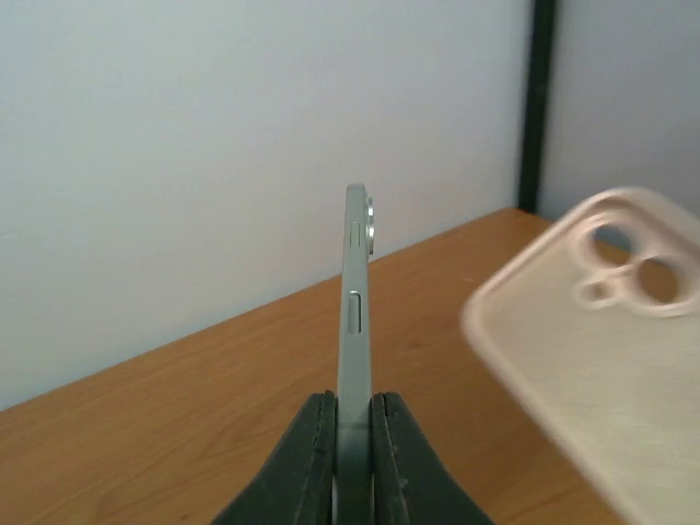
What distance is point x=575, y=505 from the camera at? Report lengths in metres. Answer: 0.317 metres.
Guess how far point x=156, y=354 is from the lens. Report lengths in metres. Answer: 0.540 metres.
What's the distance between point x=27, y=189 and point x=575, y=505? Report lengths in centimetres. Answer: 56.6 centimetres.
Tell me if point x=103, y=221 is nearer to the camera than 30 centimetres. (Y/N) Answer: N.
